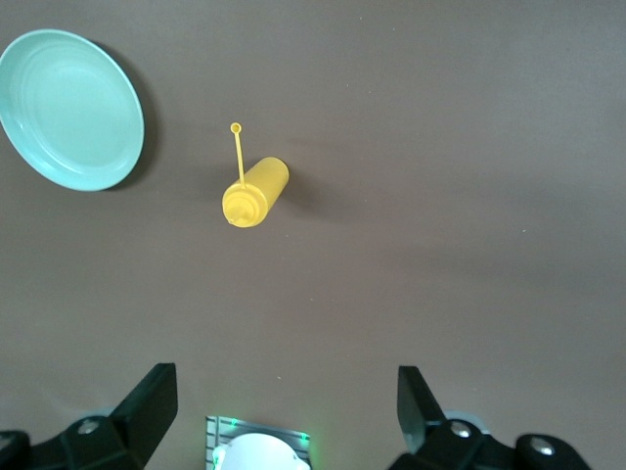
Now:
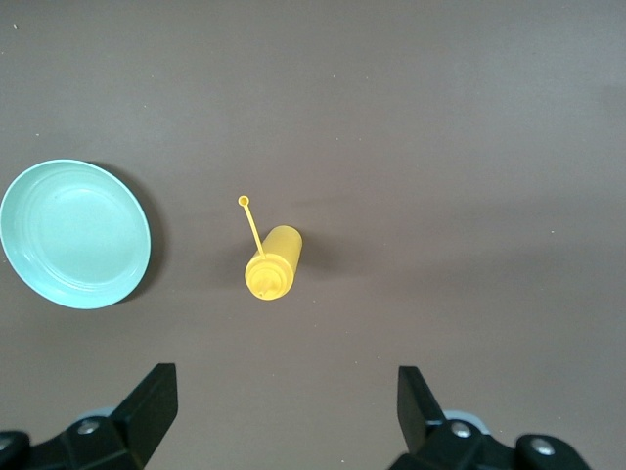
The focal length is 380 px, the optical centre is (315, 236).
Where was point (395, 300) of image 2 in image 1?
[361, 254]
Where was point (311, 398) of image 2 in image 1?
[264, 319]
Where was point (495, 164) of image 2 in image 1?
[492, 152]
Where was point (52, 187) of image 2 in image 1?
[53, 58]
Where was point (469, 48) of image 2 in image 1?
[505, 25]
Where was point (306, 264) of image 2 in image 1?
[287, 199]
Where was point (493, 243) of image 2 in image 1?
[466, 226]
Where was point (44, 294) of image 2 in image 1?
[32, 164]
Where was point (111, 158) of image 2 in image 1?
[118, 44]
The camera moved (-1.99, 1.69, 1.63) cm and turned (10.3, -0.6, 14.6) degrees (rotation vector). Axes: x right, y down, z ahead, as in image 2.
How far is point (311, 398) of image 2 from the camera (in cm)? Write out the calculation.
Match in image 1: (264, 319)
Lens distortion: small
Without the rotation = (264, 319) rotated by (-10.3, 0.6, -14.6) degrees = (298, 404)
Parallax in x = 298 - 311 = -13 px
Pixels from centre = 298 - 315 = -17 px
Depth = (focal length * move right - pixels from centre * move ahead) / parallax = (380 * (-1.99) - (-17) * 1.63) / (-13) = (-756.2 - (-27.71)) / (-13) = -728.49 / (-13) = 56.0 cm
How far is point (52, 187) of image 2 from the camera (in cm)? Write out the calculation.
Match in image 1: (53, 58)
Lens distortion: small
Without the rotation = (53, 58) rotated by (-10.3, 0.6, -14.6) degrees = (45, 201)
Parallax in y = 201 - 187 = 14 px
Pixels from centre = 201 - 236 = -35 px
Depth = (focal length * move down - pixels from centre * move ahead) / parallax = (380 * 1.69 - (-35) * 1.63) / 14 = (642.2 - (-57.05)) / 14 = 699.25 / 14 = 49.9 cm
